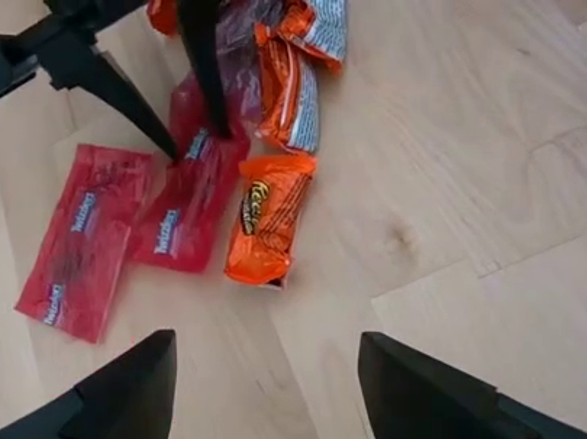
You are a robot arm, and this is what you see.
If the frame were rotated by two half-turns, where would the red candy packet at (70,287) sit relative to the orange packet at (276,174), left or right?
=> left
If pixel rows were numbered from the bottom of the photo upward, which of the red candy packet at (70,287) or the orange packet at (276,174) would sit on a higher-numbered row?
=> the orange packet
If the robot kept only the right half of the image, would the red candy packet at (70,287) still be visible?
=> no
